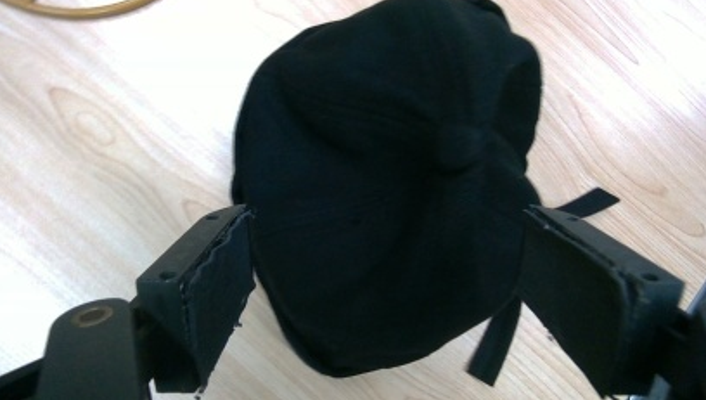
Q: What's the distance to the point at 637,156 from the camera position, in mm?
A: 263 mm, roughly.
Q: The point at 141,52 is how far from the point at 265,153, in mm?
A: approx 100 mm
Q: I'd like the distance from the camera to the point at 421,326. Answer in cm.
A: It's about 19.4 cm away.
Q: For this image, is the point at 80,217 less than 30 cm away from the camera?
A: Yes.
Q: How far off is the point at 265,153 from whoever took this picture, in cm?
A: 20.6 cm.
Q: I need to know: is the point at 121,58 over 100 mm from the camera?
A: Yes.
